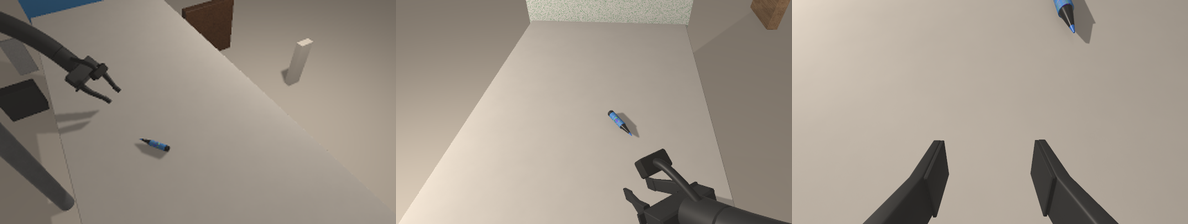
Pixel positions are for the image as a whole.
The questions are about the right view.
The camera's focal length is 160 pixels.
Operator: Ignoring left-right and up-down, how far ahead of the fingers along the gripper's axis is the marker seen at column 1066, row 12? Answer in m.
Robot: Approx. 0.151 meters.
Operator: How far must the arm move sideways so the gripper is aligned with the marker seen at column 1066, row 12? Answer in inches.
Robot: Right 3.6 inches.
